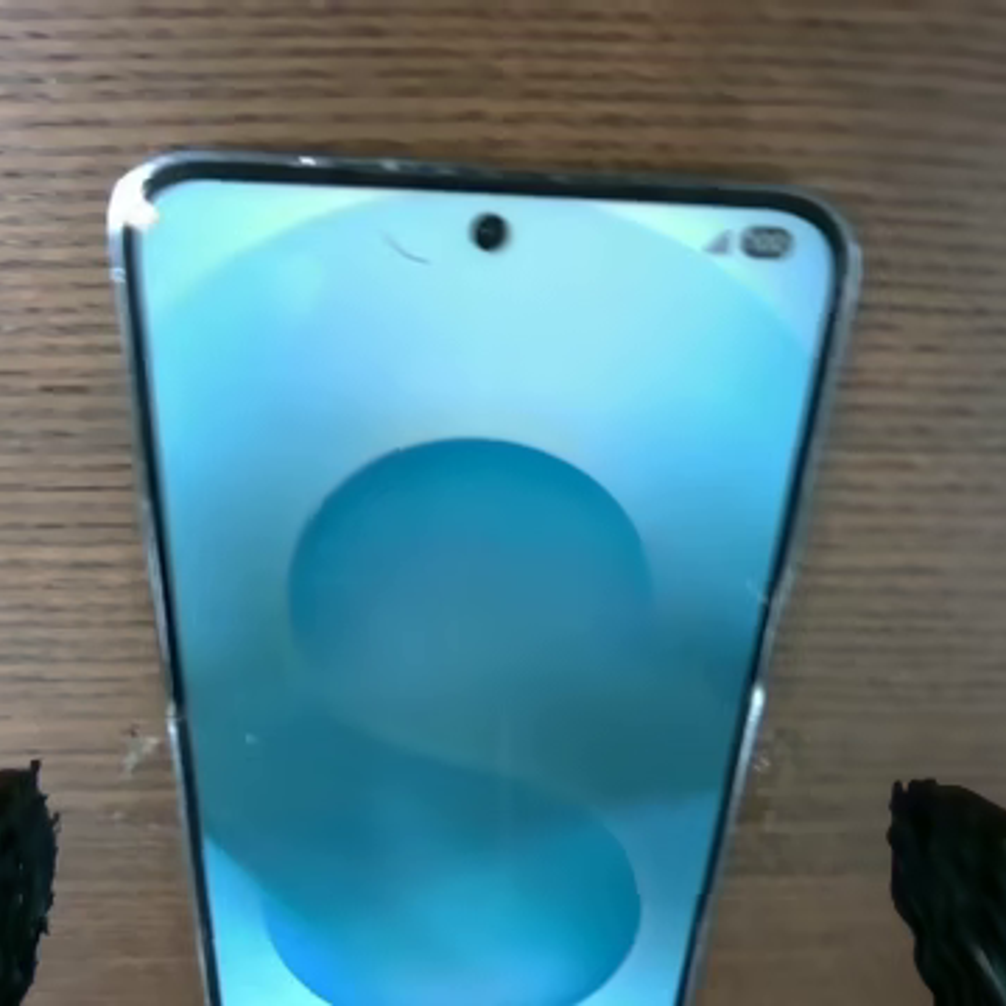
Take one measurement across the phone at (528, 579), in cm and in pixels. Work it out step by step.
Physical size ≈ 7.2 cm
Endpoints: (155, 579), (783, 579)
Size in the image = 783 − 155 = 628 px
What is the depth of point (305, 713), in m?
0.109
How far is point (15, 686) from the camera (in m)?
0.115
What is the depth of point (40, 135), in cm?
8.8
